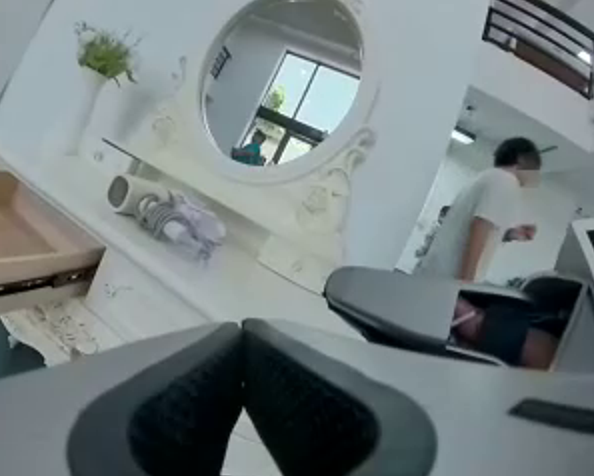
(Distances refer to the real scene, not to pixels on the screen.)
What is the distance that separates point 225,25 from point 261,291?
2.523ft

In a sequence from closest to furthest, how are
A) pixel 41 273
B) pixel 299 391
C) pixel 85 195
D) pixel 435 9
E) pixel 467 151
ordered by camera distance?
1. pixel 299 391
2. pixel 41 273
3. pixel 85 195
4. pixel 435 9
5. pixel 467 151

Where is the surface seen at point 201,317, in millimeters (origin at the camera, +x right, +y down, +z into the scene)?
(-124, 109, 393)

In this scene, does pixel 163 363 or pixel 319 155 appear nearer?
pixel 163 363

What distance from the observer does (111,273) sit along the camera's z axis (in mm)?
424

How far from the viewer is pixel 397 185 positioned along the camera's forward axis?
0.786 meters

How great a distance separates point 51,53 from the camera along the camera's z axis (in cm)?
82.0

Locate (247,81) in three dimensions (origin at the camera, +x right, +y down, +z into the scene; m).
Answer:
(-0.138, -0.458, 0.791)

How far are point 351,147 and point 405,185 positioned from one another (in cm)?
17.8

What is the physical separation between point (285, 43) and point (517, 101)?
8.110 ft

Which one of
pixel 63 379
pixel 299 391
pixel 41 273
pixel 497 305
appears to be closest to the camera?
pixel 63 379

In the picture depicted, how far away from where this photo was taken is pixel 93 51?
21.02 inches

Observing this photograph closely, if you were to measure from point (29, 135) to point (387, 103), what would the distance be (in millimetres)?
1316

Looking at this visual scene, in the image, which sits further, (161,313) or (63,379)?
(161,313)

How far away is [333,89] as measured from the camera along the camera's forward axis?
2.553 feet

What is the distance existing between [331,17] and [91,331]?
0.996 meters

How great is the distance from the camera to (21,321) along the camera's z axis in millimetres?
544

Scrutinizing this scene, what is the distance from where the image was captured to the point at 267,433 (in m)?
0.108

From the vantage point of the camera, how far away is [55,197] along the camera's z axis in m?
0.403

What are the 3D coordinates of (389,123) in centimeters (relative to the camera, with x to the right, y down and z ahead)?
(25.5, -29.8, 76.5)

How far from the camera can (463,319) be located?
0.446 feet

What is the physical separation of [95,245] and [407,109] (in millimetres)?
805

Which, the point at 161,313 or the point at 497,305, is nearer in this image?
the point at 497,305
